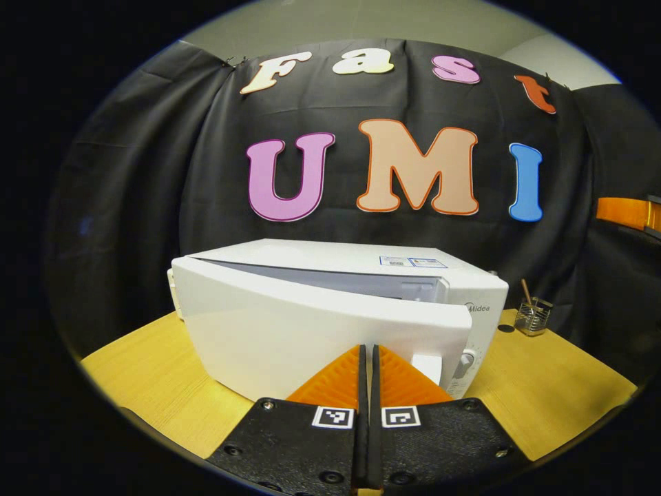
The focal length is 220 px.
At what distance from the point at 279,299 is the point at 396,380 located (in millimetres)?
100

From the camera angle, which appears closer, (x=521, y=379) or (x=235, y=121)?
(x=521, y=379)

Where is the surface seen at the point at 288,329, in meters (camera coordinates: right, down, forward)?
(-0.033, 0.069, 0.155)

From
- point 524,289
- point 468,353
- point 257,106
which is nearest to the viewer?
point 468,353

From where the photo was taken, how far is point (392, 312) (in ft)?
0.425

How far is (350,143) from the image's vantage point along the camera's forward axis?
21.40 inches

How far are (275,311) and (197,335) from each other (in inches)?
6.52

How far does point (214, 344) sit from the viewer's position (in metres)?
0.210

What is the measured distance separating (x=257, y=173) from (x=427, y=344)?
689 millimetres

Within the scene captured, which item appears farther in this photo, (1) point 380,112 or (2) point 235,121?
(2) point 235,121

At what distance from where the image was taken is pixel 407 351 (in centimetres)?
12.6

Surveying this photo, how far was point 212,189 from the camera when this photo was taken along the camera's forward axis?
2.266 feet

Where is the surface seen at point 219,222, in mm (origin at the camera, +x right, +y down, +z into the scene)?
(-395, -102, 703)

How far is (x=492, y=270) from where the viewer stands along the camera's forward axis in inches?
20.27

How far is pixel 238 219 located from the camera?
2.256ft

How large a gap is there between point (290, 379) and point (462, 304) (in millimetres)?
188

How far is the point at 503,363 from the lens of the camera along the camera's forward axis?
0.964 feet

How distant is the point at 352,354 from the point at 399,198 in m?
0.492

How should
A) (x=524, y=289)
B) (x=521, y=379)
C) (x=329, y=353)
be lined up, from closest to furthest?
(x=329, y=353), (x=521, y=379), (x=524, y=289)

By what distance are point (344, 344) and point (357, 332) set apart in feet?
0.053

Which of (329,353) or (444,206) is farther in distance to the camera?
(444,206)

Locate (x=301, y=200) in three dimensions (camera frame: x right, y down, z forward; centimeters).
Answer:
(-8.6, -15.1, 61.1)

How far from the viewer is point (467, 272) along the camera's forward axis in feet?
0.699
